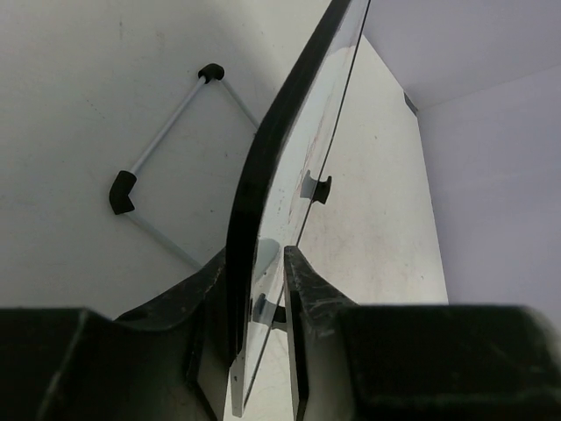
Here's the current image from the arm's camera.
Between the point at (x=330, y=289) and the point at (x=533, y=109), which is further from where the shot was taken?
point at (x=533, y=109)
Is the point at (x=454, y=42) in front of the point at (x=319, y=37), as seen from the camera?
No
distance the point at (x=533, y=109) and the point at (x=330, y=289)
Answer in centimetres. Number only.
101.6
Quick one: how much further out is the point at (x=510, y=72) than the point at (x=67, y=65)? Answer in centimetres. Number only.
64.8
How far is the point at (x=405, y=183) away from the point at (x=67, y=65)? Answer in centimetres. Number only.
66.8
